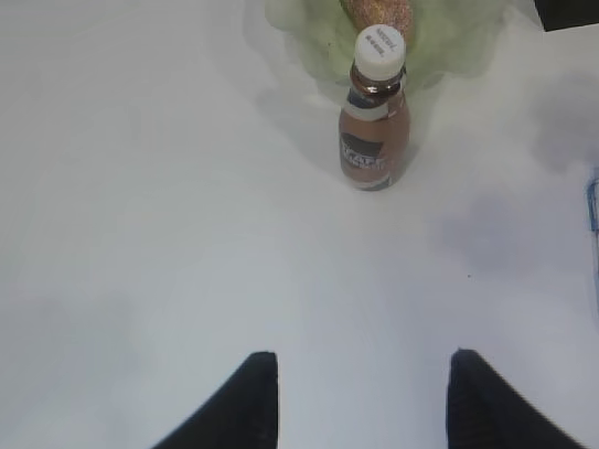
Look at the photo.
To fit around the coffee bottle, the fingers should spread 5cm.
